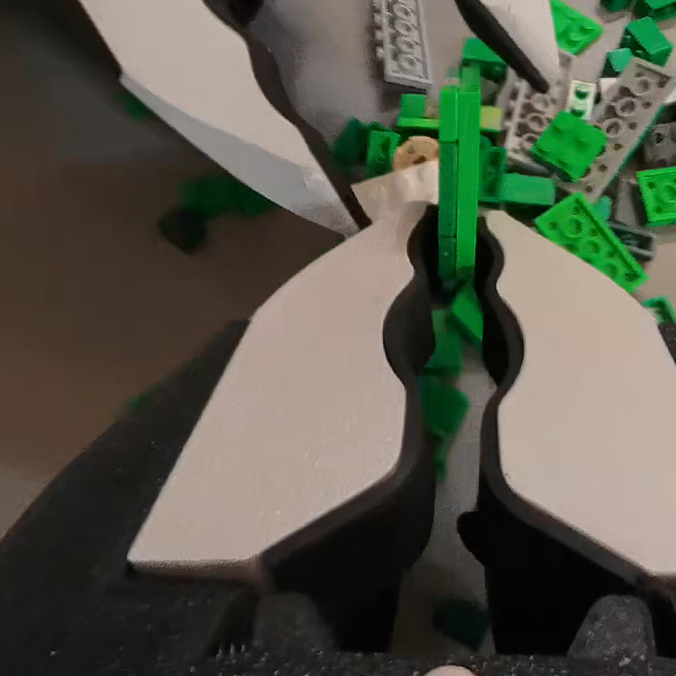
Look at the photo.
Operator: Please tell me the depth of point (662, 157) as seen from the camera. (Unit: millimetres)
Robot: 177 mm
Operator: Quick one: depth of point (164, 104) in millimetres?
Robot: 132 mm
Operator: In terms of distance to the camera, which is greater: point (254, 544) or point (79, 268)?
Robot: Point (79, 268)
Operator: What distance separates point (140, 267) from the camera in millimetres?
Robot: 197 mm
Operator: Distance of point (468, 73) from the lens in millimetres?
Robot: 112 mm
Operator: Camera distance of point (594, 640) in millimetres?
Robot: 57 mm
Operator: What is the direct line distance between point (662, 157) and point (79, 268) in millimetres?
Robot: 176 mm
